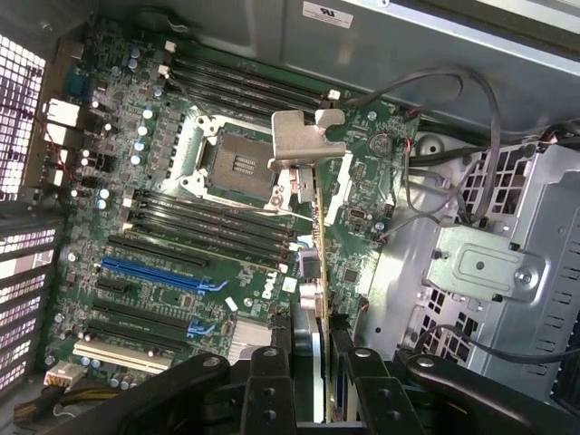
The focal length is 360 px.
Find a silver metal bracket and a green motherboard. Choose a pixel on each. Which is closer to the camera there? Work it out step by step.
Silver metal bracket: at (474, 263), depth ≈ 25.5 cm
Green motherboard: at (136, 217), depth ≈ 31.1 cm
Depths: 25.5 < 31.1
Answer: silver metal bracket
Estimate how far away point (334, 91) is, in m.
0.30
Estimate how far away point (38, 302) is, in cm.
31.0
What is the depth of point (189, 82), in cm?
31.0
